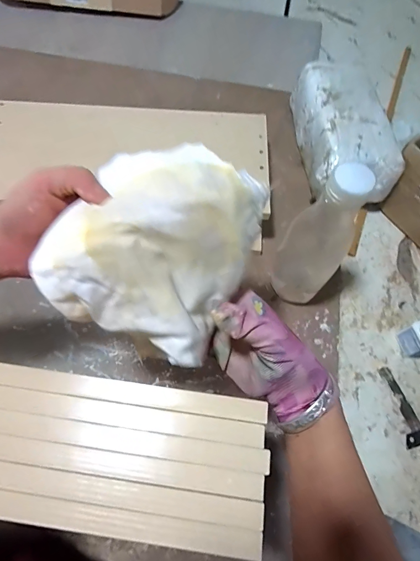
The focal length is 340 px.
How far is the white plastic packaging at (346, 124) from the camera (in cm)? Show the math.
Opposite edges: (326, 62), (368, 204)
Actual size ~ 25.1 cm
Size in the image = sqrt((368 - 326)**2 + (204 - 62)**2) = 148 px
Depth = focal length * actual size / size in the image = 340 * 25.1 / 148 = 57.7 cm
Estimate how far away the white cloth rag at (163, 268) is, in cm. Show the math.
Opposite edges: (199, 143), (110, 332)
Actual size ~ 14.7 cm
Size in the image = sqrt((199 - 110)**2 + (332 - 143)**2) = 209 px
Depth = focal length * actual size / size in the image = 340 * 14.7 / 209 = 23.9 cm
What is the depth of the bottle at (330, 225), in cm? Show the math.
Opposite edges: (358, 162), (288, 302)
Actual size ~ 18.0 cm
Size in the image = sqrt((358 - 288)**2 + (302 - 162)**2) = 157 px
Depth = focal length * actual size / size in the image = 340 * 18.0 / 157 = 39.0 cm
